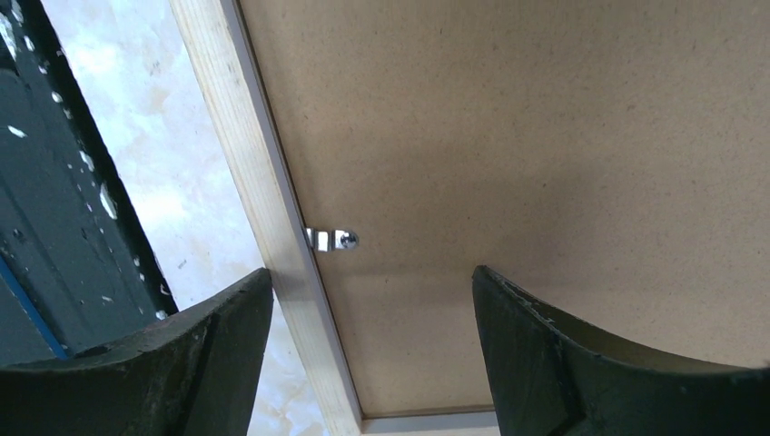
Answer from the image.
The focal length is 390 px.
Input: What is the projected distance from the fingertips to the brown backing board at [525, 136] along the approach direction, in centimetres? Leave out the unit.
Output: 2.3
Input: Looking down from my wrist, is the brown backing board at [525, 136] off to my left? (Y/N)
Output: N.
